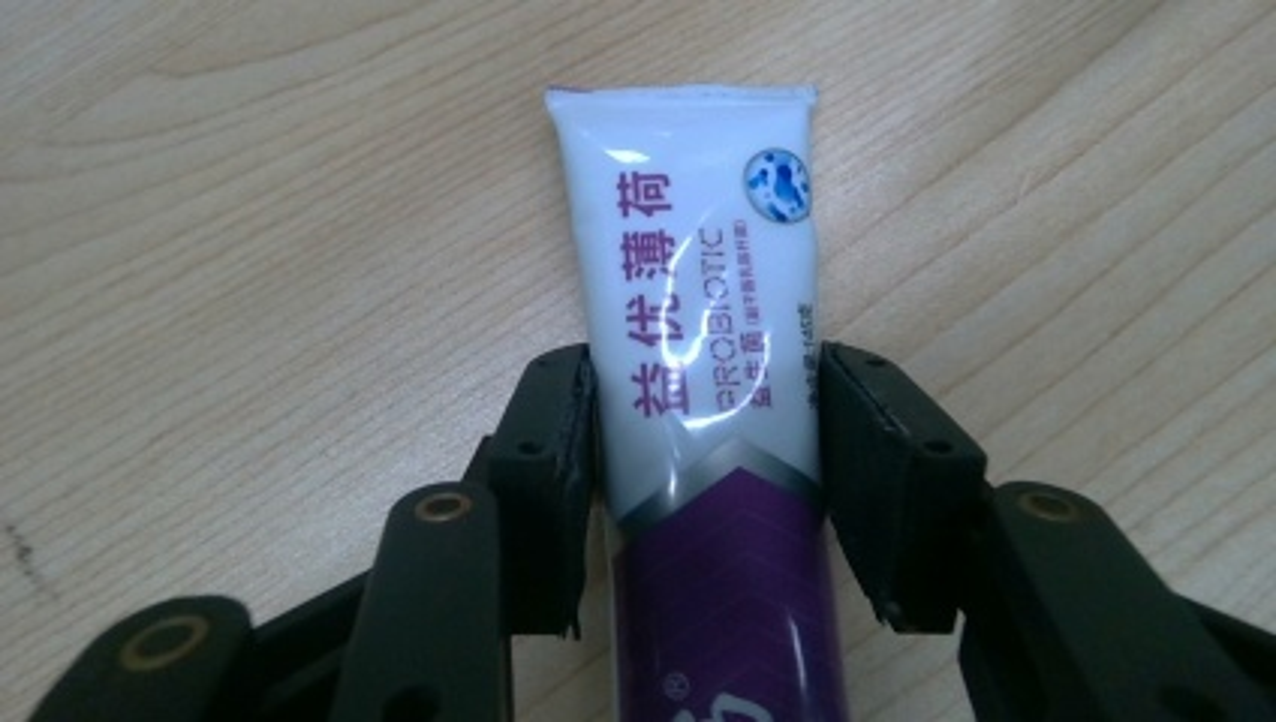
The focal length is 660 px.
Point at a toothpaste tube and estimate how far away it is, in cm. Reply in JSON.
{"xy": [684, 157], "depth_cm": 8.7}
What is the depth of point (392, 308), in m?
0.12
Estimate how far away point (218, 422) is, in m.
0.12
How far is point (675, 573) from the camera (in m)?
0.08
